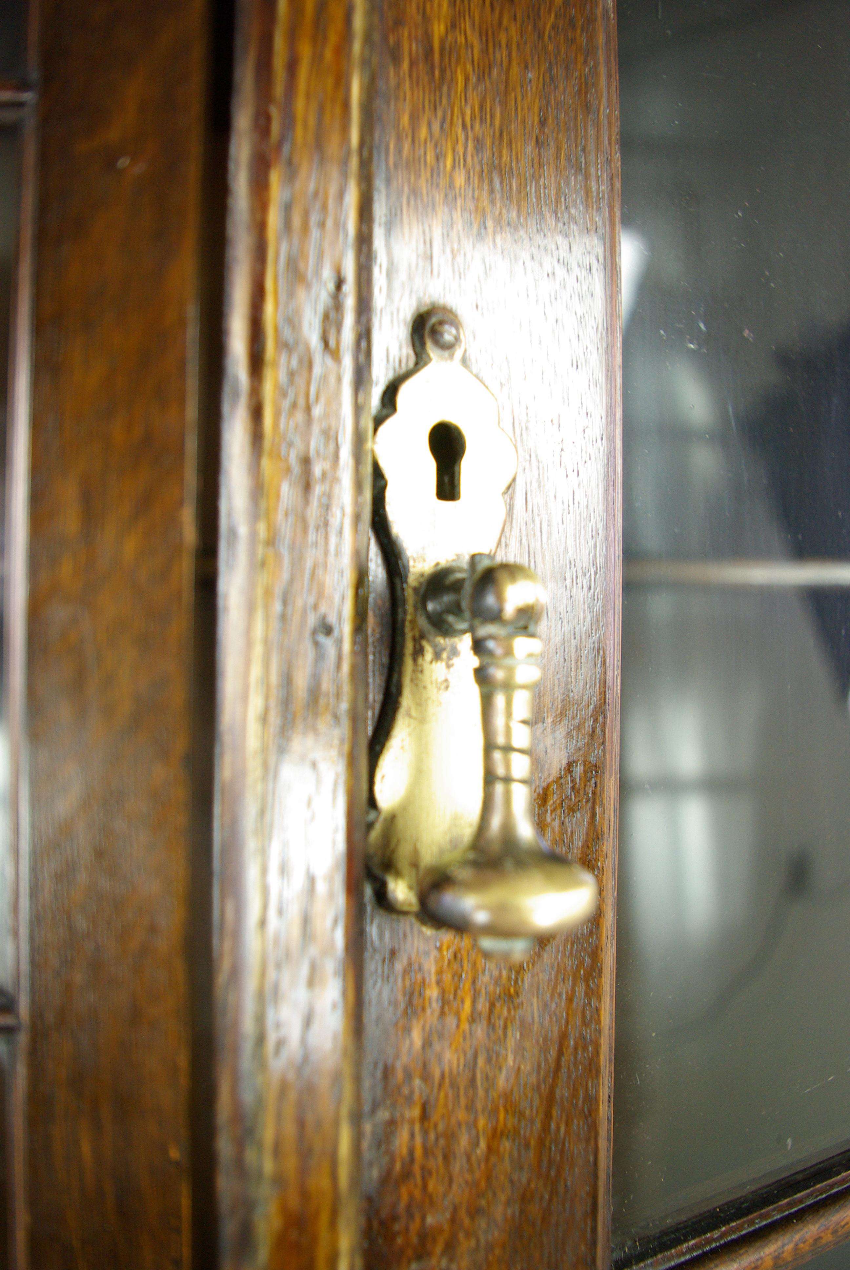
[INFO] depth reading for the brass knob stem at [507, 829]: 12 centimetres
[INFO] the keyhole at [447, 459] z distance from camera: 15 centimetres
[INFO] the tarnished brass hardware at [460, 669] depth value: 14 centimetres
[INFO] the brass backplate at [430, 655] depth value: 14 centimetres
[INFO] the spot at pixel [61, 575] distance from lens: 14 centimetres
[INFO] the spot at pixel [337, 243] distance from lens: 13 centimetres
